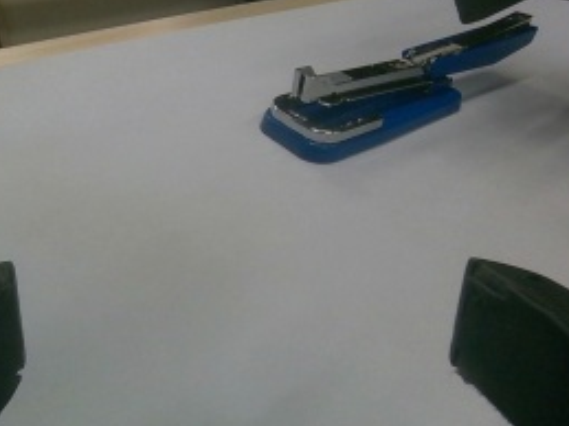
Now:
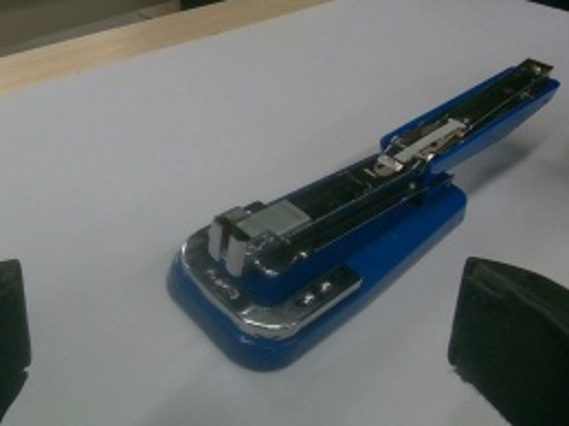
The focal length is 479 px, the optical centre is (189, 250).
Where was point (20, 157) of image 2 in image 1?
[158, 69]
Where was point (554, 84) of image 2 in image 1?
[533, 28]
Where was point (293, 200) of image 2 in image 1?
[342, 71]
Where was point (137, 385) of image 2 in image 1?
[245, 164]
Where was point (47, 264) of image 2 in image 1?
[185, 116]
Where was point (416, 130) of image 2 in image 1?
[427, 48]
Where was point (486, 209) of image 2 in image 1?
[477, 107]
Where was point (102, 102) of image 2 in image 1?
[208, 44]
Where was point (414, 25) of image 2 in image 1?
[445, 8]
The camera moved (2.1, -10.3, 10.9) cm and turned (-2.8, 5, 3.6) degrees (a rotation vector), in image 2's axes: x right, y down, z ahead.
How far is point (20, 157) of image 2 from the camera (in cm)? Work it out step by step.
Match in image 1: (158, 69)
Lens distortion: small
With the camera's turn undone = (158, 69) rotated by (2.8, -5, -3.6) degrees = (102, 43)
Disparity in y = 43 − 157 = -114 px
Pixels from centre = 43 − 250 = -207 px
Depth = (focal length × move down − pixels from centre × move ahead) ÷ disparity = (479 × (-10.3) − (-207) × 10.9) ÷ (-114) = (-4933.7 − (-2256.3)) ÷ (-114) = -2677.4 ÷ (-114) = 23.5 cm
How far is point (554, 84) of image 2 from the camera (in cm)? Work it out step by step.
Match in image 1: (533, 28)
Lens distortion: small
With the camera's turn undone = (533, 28) rotated by (2.8, -5, -3.6) degrees = (466, -7)
Disparity in y = -7 − 84 = -91 px
Pixels from centre = -7 − 250 = -257 px
Depth = (focal length × move down − pixels from centre × move ahead) ÷ disparity = (479 × (-10.3) − (-257) × 10.9) ÷ (-91) = (-4933.7 − (-2801.3)) ÷ (-91) = -2132.4 ÷ (-91) = 23.4 cm
